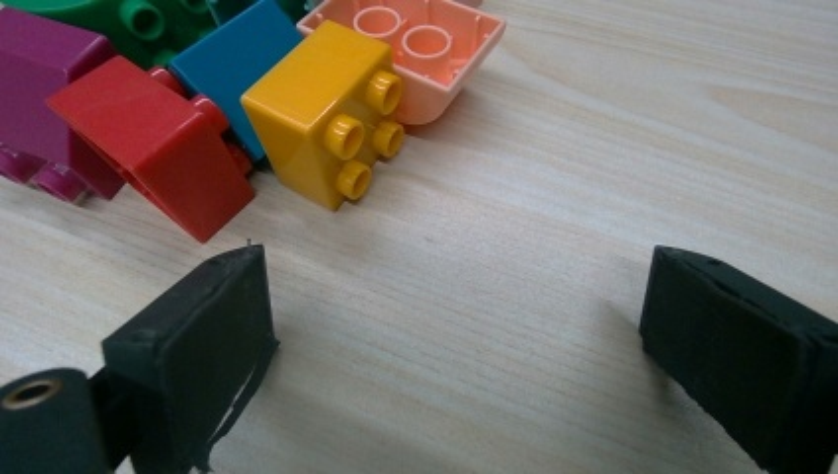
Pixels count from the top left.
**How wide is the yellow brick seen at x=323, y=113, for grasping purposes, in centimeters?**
4.0

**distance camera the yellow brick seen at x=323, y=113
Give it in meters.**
0.089

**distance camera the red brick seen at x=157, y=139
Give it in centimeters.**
8.7

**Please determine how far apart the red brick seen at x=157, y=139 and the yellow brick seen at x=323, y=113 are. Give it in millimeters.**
34

